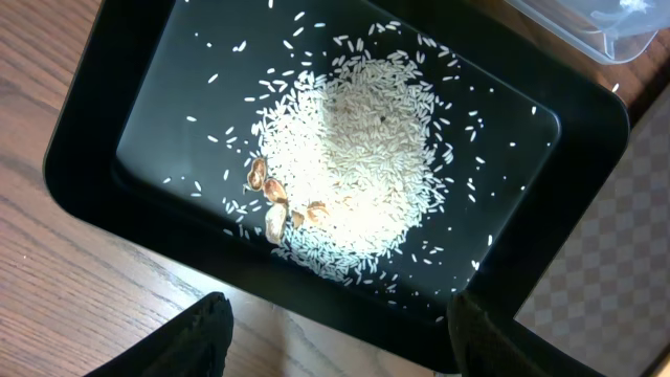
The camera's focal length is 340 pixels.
Taking pixel (409,57) as the reference, how far behind it is pixel (125,331) in depth? Roughly is fine. Reply in plain English.
About 3 cm.
Taking pixel (160,241) as the reference, how far behind it is pixel (419,256) in depth? Roughly is fine. Reply in plain English.
About 4 cm.
What is the depth value of pixel (434,312)? Roughly is fine. Reply in plain English.
Maybe 24 cm.
What distance separates pixel (396,141) from the camera? Roughly is fine. Reply in plain English.
Approximately 21 cm.
Next, the distance between pixel (396,141) and pixel (419,256). Roughly is fine. Reply in plain English.
Just about 8 cm.
What distance is pixel (430,268) from the camera at? Roughly is fine. Reply in plain English.
Close to 24 cm.
How far is pixel (160,241) from pixel (434,312)? Roughly is fine. Reply in plain English.
Straight line: 19 cm.
What distance is there between pixel (409,57) and pixel (430,268)? Roughly is fine. Reply in plain English.
They're about 14 cm apart.
